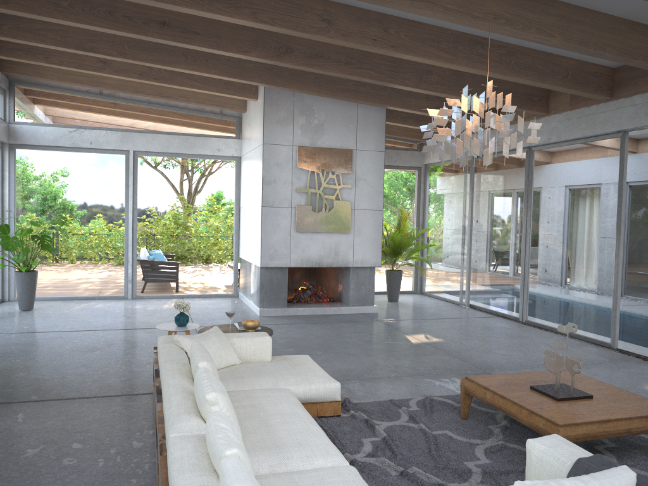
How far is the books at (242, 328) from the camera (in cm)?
570.0
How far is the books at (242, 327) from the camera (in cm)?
570.0
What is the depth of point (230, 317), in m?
5.24
